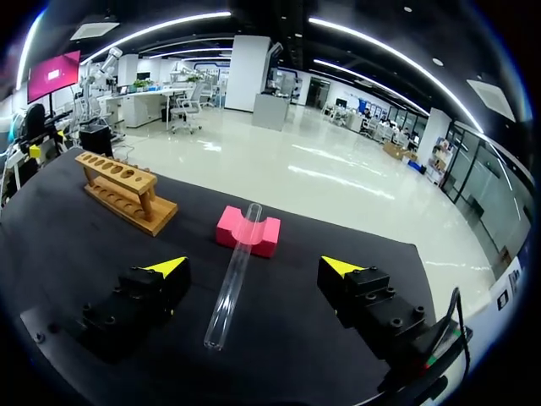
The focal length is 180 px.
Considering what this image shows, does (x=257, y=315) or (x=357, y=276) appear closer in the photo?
(x=357, y=276)

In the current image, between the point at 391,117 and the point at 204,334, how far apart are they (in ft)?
24.79

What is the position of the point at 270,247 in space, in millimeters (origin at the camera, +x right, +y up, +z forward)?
(15, -65, 223)

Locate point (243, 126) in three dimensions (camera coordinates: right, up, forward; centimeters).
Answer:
(-32.0, 145.0, 348.5)

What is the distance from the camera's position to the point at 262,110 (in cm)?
339.5

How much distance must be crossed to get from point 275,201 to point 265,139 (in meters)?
1.72

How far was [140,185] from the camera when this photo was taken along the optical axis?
183 mm

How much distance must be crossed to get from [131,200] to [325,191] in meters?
2.02

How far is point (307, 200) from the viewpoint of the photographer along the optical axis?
1799 millimetres

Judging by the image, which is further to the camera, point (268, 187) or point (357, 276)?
point (268, 187)

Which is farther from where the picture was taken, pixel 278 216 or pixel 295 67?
pixel 295 67

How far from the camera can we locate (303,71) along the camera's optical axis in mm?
4791

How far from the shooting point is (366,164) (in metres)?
3.10

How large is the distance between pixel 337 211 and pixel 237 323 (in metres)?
1.78

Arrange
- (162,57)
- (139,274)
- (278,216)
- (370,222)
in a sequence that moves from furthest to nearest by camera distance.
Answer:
1. (162,57)
2. (370,222)
3. (278,216)
4. (139,274)

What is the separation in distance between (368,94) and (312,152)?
450.9cm

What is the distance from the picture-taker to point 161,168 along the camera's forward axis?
5.830ft

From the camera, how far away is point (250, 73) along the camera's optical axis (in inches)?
154.76

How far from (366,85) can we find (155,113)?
258.16 inches

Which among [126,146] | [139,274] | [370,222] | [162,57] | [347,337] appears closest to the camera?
[139,274]

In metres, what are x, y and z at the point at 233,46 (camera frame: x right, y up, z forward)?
(-0.691, 4.035, 3.516)

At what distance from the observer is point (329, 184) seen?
214.7cm

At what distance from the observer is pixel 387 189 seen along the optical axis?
244.8 centimetres
